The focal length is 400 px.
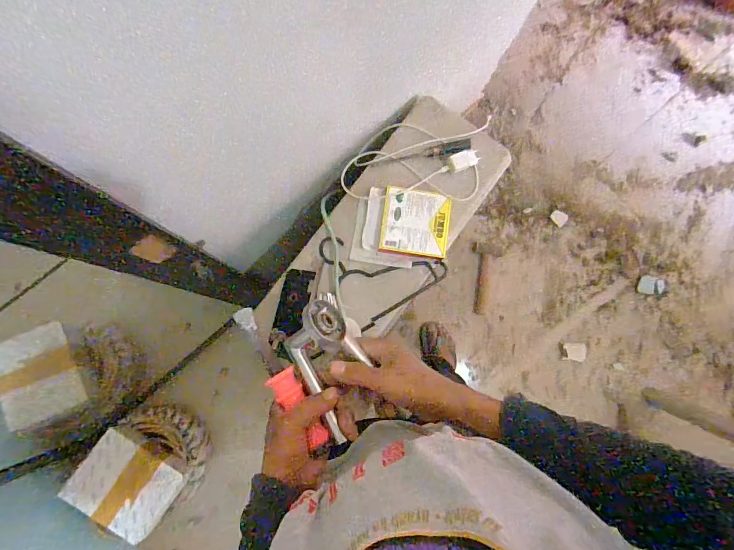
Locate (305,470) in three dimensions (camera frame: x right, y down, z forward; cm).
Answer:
(-6.3, 19.7, 40.2)

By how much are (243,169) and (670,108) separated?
4.972 feet

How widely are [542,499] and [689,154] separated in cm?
155.6

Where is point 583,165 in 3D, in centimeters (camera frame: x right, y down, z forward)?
(74.1, -37.4, 136.7)

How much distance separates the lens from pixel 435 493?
0.290 m

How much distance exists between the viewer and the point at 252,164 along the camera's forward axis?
33.07 inches

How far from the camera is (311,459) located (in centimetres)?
40.8

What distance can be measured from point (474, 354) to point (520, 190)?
61.0cm

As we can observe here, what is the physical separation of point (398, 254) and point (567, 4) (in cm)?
136.9

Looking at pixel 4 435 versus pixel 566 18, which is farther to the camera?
pixel 566 18

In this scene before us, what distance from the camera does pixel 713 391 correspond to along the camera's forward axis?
1.255 metres

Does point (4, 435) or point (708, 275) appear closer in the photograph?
point (4, 435)

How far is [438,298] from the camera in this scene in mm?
1272

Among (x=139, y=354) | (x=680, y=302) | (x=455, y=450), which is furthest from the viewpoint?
(x=680, y=302)

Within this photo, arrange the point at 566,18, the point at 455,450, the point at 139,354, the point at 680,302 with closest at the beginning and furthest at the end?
1. the point at 455,450
2. the point at 139,354
3. the point at 680,302
4. the point at 566,18

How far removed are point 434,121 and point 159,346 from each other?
974 mm

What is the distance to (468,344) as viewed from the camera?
125.7 centimetres

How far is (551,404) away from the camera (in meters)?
1.262

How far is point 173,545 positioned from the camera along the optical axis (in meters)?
1.038

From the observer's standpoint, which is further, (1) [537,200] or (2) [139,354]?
(1) [537,200]

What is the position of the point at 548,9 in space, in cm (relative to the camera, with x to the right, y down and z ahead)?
(67.1, -98.0, 147.1)

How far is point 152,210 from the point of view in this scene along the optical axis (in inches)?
28.64

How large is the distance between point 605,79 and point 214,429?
1.793m
